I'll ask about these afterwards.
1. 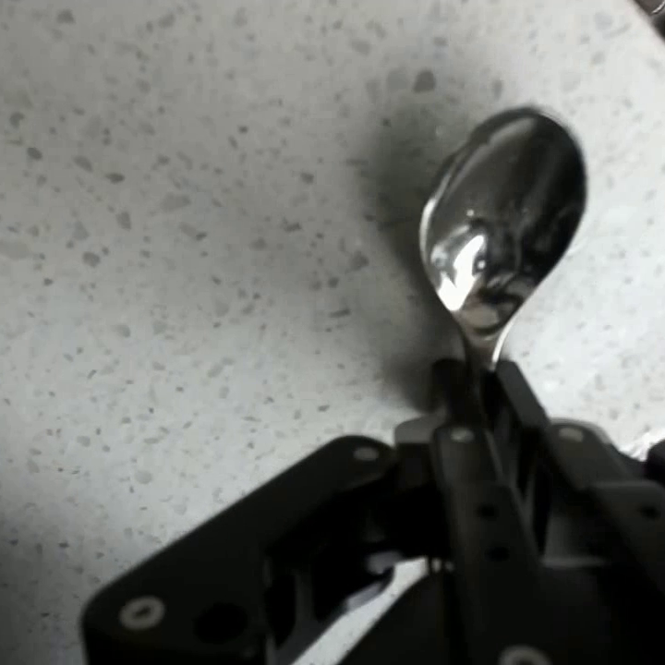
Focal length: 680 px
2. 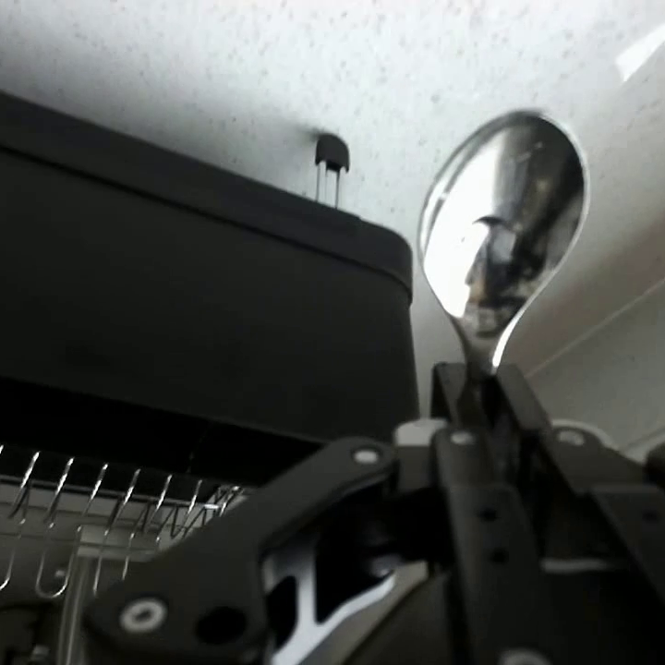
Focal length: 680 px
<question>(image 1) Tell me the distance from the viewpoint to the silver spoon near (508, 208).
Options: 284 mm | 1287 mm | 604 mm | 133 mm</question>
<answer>133 mm</answer>
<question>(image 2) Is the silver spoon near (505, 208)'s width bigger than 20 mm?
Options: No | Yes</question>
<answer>Yes</answer>
